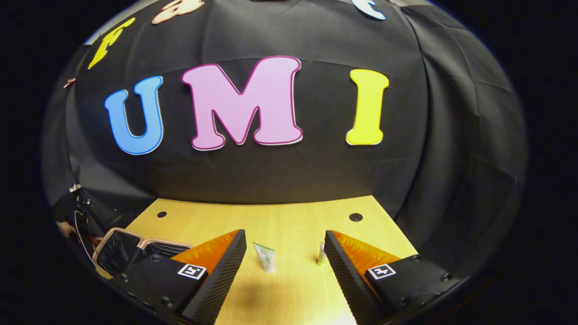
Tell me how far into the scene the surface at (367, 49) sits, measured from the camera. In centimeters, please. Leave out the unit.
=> 38.6
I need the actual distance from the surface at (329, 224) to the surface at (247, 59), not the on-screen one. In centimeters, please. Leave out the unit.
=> 67.4
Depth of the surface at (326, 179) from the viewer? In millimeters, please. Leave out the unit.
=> 606
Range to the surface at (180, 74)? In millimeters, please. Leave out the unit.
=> 353
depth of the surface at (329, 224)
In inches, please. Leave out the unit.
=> 21.7
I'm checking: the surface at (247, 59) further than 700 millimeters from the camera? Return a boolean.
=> False
